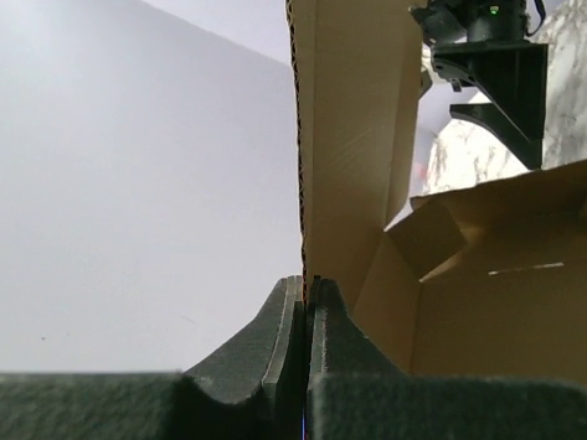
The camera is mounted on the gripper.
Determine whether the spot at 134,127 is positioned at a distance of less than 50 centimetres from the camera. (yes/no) no
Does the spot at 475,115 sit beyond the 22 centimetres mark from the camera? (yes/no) yes
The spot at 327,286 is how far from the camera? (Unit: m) 0.135 metres
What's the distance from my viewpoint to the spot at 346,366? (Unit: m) 0.082 metres
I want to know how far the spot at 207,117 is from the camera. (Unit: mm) 885 millimetres
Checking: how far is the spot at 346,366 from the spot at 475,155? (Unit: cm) 74.7 centimetres
